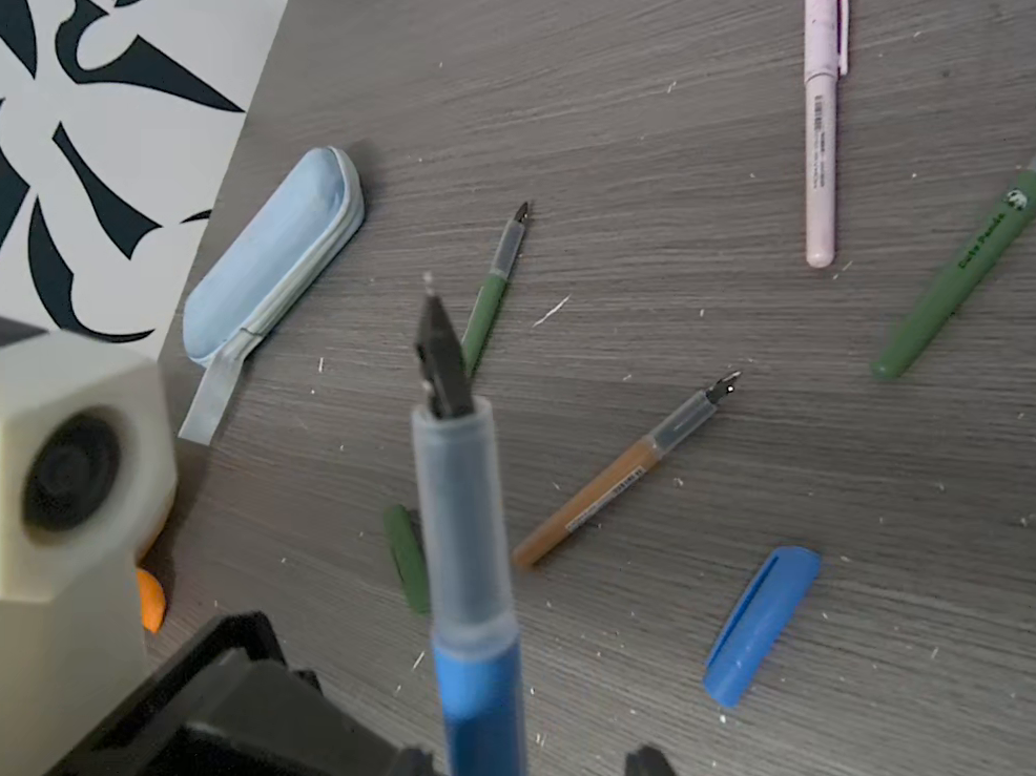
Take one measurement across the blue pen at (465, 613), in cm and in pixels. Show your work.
Physical size ≈ 1.0 cm
Endpoints: (431, 617), (514, 609)
Apparent size = √((514 − 431)² + (617 − 609)²) = 83 px
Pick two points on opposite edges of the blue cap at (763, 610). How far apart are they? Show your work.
Physical size ≈ 5.8 cm
Endpoints: (711, 695), (802, 548)
Apparent size = √((802 − 711)² + (695 − 548)²) = 173 px
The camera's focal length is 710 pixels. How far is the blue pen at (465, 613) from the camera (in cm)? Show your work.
Depth = focal length × physical size ÷ apparent size = 710 × 1.0 ÷ 83 = 8.6 cm
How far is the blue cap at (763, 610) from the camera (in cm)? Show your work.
Depth = focal length × physical size ÷ apparent size = 710 × 5.8 ÷ 173 = 23.8 cm
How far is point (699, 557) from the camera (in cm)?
27.8
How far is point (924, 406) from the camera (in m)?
0.245
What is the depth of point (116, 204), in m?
0.654
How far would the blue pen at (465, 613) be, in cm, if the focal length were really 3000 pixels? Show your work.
Depth = focal length × physical size ÷ apparent size = 3000 × 1.0 ÷ 83 = 36.1 cm
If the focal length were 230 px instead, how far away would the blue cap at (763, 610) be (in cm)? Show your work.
Depth = focal length × physical size ÷ apparent size = 230 × 5.8 ÷ 173 = 7.7 cm
